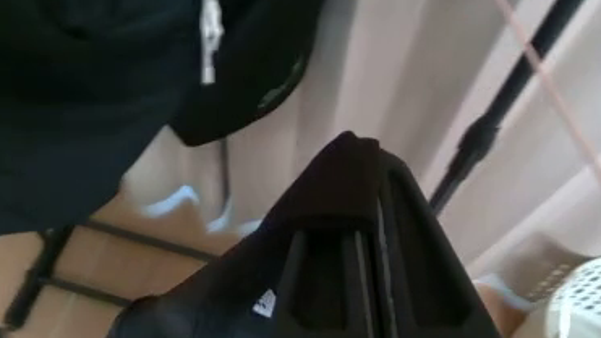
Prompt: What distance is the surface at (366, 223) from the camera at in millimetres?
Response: 93mm.

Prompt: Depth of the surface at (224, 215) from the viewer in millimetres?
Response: 1345mm.

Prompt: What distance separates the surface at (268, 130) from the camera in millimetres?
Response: 1015mm.

